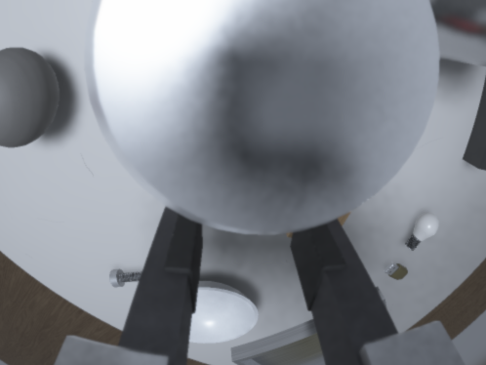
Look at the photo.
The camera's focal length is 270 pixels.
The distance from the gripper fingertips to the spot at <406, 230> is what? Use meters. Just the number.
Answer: 0.188
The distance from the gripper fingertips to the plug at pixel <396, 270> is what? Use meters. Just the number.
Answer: 0.210
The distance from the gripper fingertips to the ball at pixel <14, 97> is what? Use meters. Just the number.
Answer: 0.122
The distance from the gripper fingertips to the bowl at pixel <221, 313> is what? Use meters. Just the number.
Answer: 0.163
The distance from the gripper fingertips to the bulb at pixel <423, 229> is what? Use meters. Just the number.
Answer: 0.180
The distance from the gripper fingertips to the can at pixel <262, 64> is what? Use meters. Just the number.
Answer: 0.079
